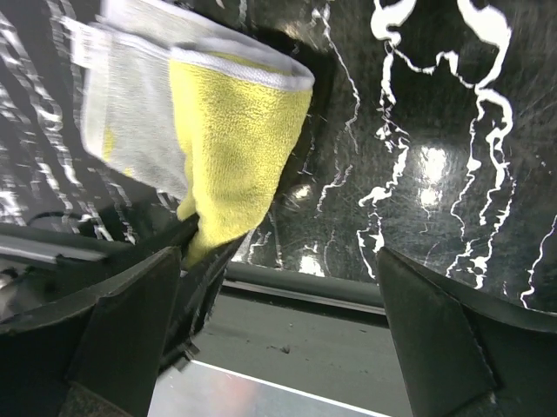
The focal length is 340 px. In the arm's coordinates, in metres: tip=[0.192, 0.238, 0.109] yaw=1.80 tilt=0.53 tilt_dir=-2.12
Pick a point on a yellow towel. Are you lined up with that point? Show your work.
Yellow towel: at (240, 95)
Going straight down, the gripper lands at: (335, 176)
Gap right in the image ≈ -0.038 m
Gap up in the image ≈ 0.058 m
Image right, in the arm's axes = (cos(yaw), sin(yaw)) = (cos(1.80), sin(1.80)) = (-0.227, 0.974)
Image up, in the arm's axes = (-sin(yaw), cos(yaw)) = (-0.974, -0.227)
Move = gap right · image right + gap up · image up = -0.038 · (-0.227, 0.974) + 0.058 · (-0.974, -0.227) = (-0.048, -0.050) m
Goal = tip + move = (0.192, 0.238) + (-0.048, -0.050) = (0.144, 0.188) m
Distance to move = √((-0.048)² + (-0.050)²) = 0.069 m
Lined up (within 0.02 m)? 0.069 ≥ 0.02, so no
